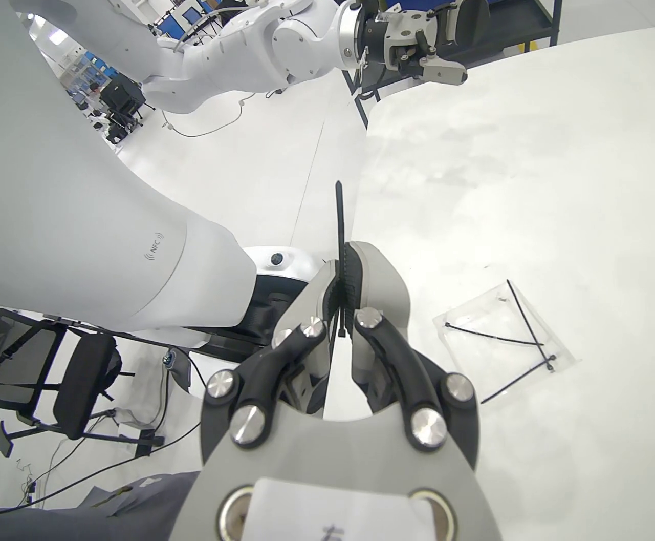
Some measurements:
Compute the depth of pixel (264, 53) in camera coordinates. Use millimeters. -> 361 mm.
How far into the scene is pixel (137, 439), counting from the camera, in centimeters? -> 114.5 cm.
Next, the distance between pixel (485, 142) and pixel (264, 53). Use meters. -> 0.371 m.
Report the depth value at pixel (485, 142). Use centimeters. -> 37.7 cm.
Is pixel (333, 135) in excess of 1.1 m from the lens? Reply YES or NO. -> YES.
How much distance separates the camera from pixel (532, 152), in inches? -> 13.2 in.
